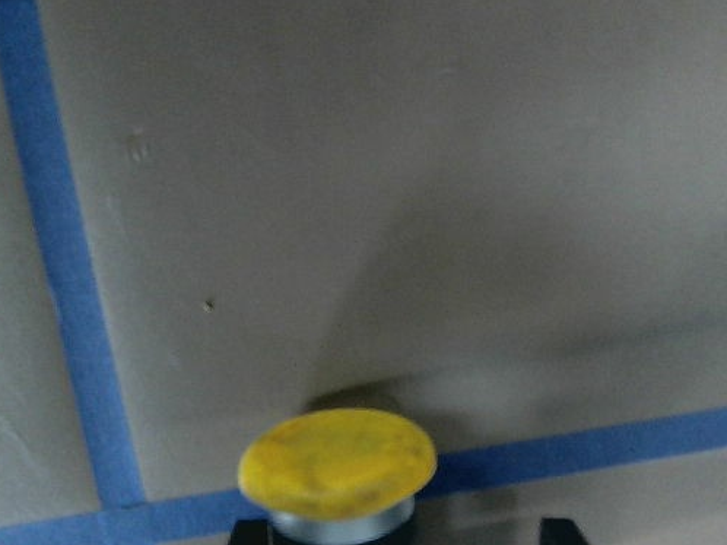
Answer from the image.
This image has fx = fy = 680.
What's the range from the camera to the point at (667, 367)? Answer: The point at (667, 367) sits about 0.157 m away.
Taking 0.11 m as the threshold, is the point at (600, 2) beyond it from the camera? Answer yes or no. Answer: Yes
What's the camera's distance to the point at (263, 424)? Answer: It's 0.151 m away.
